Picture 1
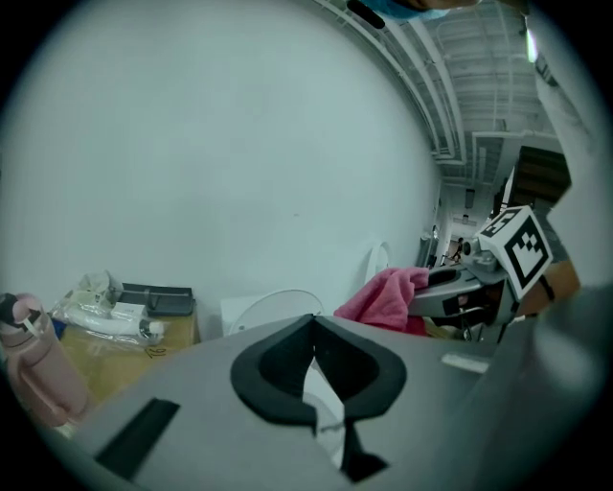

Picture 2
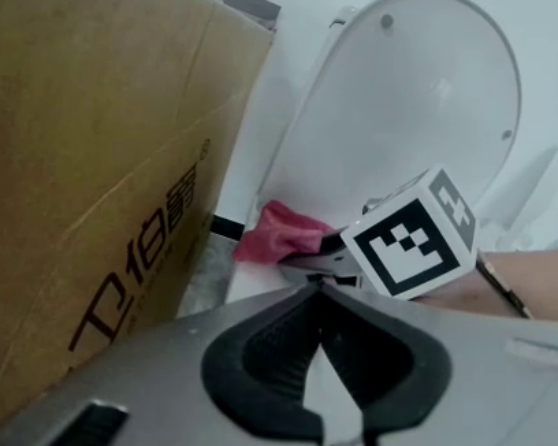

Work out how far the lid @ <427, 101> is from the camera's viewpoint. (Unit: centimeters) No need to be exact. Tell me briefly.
Somewhere near 20 centimeters.

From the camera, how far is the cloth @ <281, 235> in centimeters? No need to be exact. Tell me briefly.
I'd estimate 23 centimeters.

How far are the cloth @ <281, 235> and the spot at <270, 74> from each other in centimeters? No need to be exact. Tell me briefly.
roughly 39 centimeters

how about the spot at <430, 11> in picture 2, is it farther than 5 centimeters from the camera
yes

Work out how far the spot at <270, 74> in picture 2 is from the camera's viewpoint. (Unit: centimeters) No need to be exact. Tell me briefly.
I'd say 40 centimeters.

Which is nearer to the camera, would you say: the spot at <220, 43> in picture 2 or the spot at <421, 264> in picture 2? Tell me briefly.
The spot at <421, 264> in picture 2 is nearer the lens.

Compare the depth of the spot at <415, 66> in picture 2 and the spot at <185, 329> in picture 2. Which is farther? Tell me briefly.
The spot at <415, 66> in picture 2.

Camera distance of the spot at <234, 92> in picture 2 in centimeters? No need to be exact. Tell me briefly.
It's 30 centimeters away.

